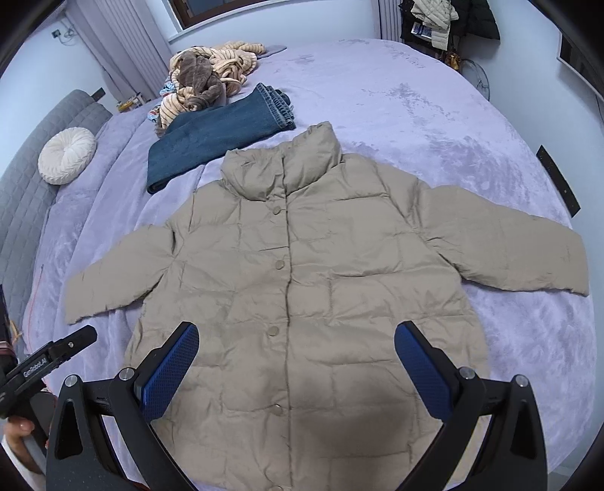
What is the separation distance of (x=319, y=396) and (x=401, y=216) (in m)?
0.28

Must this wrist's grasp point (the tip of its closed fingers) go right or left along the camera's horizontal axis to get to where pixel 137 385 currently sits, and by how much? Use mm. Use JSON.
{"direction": "left", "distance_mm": 56}

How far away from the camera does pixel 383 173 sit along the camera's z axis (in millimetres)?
359

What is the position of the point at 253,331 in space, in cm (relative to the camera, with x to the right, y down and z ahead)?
(-5.3, 9.8, 29.2)

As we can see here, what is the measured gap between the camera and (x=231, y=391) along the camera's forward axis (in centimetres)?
26.1

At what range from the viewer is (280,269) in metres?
0.35

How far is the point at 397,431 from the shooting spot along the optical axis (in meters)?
0.20

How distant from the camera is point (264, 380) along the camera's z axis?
0.26 m

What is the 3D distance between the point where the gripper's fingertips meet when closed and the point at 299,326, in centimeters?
16.8

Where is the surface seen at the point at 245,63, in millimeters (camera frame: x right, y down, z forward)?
(-210, -835, 730)

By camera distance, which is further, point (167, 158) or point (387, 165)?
point (167, 158)

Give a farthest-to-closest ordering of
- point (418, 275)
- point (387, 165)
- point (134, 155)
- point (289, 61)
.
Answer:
1. point (289, 61)
2. point (134, 155)
3. point (387, 165)
4. point (418, 275)

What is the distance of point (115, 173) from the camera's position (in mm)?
618

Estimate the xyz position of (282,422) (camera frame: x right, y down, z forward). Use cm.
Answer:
(-1.4, 20.5, 23.5)

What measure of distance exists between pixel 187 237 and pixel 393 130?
50.1 centimetres

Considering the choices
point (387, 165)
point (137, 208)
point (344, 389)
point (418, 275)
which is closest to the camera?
point (344, 389)

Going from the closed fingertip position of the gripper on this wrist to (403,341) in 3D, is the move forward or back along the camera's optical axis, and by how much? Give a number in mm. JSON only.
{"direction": "back", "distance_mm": 31}

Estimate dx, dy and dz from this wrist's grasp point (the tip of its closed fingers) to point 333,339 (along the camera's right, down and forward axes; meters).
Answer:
(0.047, 0.064, 0.140)

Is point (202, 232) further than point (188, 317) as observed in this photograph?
Yes

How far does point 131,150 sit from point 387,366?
3.255 ft

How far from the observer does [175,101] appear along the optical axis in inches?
22.21

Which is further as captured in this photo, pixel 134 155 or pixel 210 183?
pixel 134 155

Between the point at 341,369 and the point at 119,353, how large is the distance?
16.68 inches

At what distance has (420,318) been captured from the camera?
0.862ft

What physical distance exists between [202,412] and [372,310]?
0.915ft

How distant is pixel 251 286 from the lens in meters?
0.34

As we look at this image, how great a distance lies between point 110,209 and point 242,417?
27.09 inches
